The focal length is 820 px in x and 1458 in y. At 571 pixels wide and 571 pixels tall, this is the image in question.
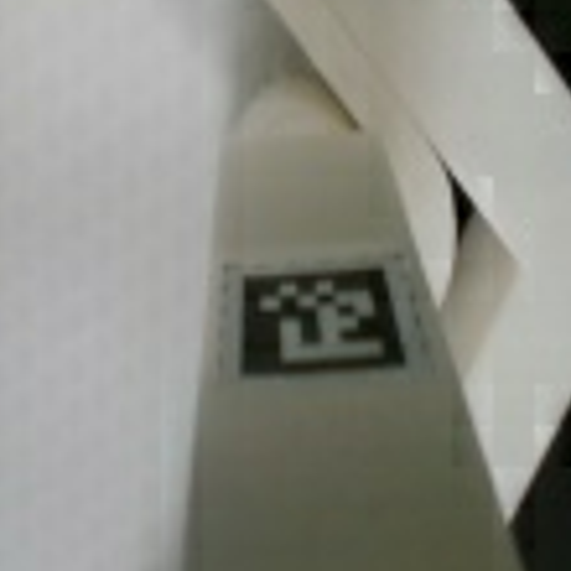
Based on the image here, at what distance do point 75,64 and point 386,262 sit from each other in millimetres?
95

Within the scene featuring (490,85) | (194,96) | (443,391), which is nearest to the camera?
(443,391)

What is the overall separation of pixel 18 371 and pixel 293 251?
102 millimetres

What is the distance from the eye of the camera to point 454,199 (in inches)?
7.17

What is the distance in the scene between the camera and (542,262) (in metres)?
0.168

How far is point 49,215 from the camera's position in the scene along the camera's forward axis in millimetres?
187

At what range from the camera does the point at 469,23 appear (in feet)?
0.519

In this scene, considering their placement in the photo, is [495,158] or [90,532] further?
[90,532]

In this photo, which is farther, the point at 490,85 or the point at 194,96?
the point at 194,96

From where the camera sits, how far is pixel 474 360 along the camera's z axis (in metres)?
0.171

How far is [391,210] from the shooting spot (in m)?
0.123

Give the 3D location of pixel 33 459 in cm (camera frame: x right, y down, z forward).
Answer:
(-6.1, 2.4, 19.8)

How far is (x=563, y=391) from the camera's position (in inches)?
6.80

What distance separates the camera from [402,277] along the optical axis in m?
0.110

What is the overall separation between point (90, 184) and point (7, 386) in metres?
0.035

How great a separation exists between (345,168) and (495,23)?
3.3 centimetres

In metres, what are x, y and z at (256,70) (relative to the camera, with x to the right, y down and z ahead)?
(-0.006, -0.027, 0.184)

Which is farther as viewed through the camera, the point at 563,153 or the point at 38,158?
the point at 38,158

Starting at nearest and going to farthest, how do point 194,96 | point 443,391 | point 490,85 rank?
point 443,391
point 490,85
point 194,96

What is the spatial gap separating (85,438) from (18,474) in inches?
0.67

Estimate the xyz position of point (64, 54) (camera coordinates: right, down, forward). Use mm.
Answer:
(-48, -28, 181)

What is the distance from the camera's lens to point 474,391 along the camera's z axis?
172 millimetres

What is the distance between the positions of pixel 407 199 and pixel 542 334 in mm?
34
